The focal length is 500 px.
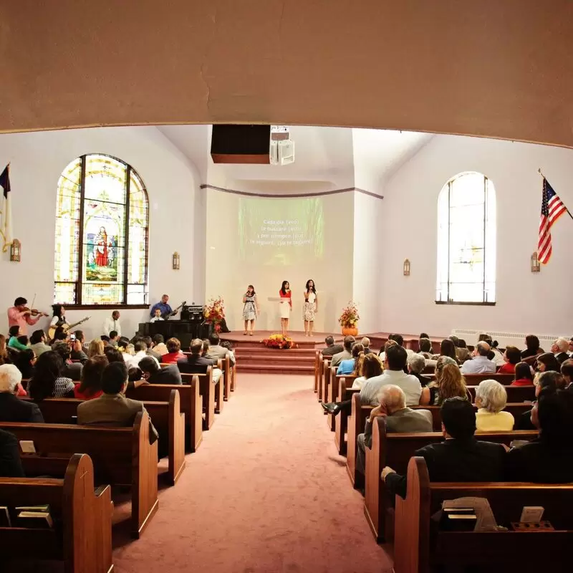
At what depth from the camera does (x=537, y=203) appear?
34.0 feet

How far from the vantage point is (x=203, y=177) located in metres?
12.8

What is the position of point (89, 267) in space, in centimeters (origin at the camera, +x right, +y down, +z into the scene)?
(-428, -41, 1081)

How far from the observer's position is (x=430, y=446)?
2.39 m

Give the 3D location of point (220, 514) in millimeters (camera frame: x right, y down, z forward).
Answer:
(-444, 1545, 3363)

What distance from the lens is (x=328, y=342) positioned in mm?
8062

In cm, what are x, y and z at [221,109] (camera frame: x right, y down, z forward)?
(-33, -89, 252)

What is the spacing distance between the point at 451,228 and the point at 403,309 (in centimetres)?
238

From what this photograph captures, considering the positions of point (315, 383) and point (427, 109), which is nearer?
point (427, 109)

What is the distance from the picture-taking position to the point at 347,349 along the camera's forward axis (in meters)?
6.46

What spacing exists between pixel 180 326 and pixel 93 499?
8.59 meters

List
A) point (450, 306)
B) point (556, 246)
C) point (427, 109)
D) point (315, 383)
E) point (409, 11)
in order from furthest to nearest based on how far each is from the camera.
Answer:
1. point (450, 306)
2. point (556, 246)
3. point (315, 383)
4. point (427, 109)
5. point (409, 11)

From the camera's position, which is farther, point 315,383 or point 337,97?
point 315,383

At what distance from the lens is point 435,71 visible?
2.32 m

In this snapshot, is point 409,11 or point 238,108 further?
point 238,108

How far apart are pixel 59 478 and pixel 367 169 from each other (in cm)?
1143

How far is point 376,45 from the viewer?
222 cm

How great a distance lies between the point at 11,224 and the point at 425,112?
8.01m

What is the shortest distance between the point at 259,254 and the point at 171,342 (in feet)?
27.0

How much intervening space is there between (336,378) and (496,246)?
23.0 ft

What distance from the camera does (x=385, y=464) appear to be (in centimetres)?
308

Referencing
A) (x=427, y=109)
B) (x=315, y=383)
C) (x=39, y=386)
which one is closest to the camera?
(x=427, y=109)

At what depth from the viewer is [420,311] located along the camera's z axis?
12.5 m
